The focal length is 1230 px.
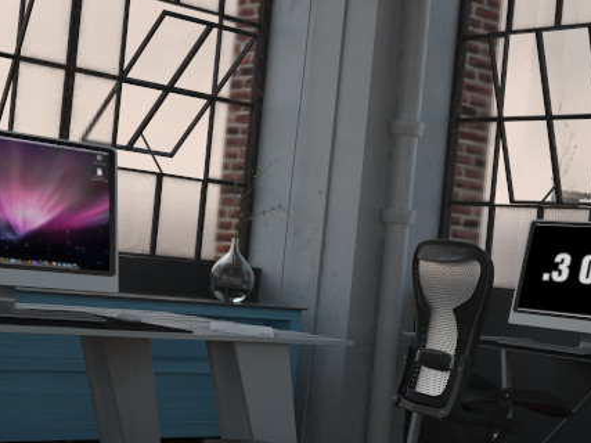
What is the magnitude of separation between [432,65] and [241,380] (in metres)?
3.19

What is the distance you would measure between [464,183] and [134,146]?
1805 millimetres

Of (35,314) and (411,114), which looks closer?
(35,314)

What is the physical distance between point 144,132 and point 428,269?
235 cm

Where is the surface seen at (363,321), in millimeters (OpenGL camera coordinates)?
(348, -518, -6340)

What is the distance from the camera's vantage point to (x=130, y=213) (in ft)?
20.9

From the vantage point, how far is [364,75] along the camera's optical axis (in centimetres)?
634

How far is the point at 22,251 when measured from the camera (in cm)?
371

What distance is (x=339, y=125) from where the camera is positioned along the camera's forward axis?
6.45 m

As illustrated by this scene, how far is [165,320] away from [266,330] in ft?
1.38

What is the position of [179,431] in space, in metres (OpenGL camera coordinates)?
(-0.54, -0.98, -5.68)

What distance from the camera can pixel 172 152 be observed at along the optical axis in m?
6.91

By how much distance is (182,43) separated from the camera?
20.6ft

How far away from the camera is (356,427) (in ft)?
20.8

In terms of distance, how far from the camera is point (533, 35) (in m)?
6.24

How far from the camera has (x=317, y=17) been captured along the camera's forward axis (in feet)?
21.8

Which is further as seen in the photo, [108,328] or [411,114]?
[411,114]

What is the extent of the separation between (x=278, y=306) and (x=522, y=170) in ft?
4.95

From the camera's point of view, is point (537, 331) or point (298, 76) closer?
point (537, 331)

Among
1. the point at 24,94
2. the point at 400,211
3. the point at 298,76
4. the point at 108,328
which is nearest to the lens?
the point at 108,328

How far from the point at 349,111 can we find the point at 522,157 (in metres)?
0.94

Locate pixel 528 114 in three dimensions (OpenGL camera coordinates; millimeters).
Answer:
(1194, 551, -6389)

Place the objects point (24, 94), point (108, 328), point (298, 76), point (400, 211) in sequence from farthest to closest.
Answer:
point (298, 76), point (400, 211), point (24, 94), point (108, 328)
